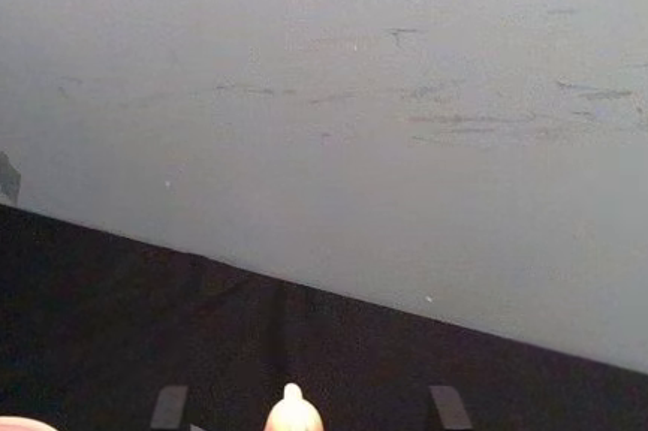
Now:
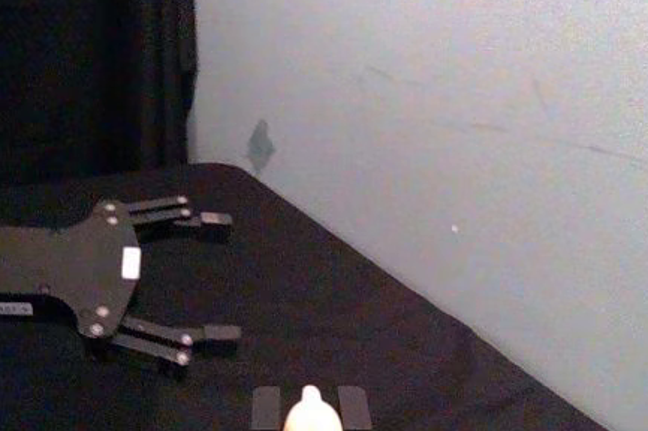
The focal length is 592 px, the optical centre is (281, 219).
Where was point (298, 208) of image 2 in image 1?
[55, 218]
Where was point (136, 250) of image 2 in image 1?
out of view
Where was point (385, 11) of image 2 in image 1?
[59, 28]
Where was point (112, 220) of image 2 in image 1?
out of view
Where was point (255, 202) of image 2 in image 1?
[14, 226]
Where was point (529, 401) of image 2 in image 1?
[246, 287]
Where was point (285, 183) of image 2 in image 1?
[38, 201]
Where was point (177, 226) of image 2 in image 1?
out of view
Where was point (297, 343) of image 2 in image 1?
[59, 311]
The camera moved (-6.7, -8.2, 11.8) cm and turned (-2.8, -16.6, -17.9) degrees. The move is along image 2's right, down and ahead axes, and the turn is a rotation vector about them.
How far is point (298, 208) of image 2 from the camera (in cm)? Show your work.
In image 1: (55, 218)
Lens distortion: small
Corrected for the turn = (55, 218) rotated by (2.8, 16.6, 17.9) degrees = (248, 151)
Parallax in y = 151 - 208 = -57 px
Pixels from centre = 151 - 219 = -68 px
Depth = (focal length * move down - pixels from centre * move ahead) / parallax = (592 * (-8.2) - (-68) * 11.8) / (-57) = (-4854.4 - (-802.4)) / (-57) = -4052 / (-57) = 71.1 cm
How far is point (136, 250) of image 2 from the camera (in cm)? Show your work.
In image 1: out of view, so can't triangulate
Depth by eye: about 30.6 cm
